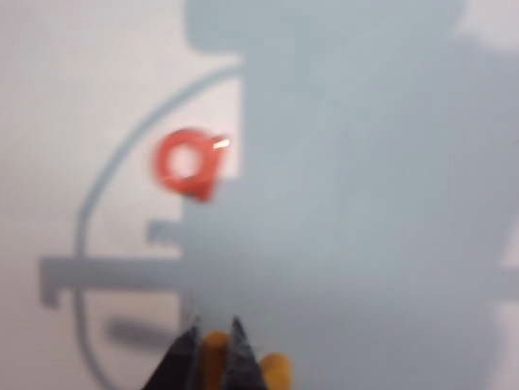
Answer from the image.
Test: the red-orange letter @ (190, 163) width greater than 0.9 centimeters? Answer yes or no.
yes

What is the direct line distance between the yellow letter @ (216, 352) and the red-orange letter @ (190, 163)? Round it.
roughly 6 centimeters

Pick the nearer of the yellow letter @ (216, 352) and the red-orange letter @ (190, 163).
the yellow letter

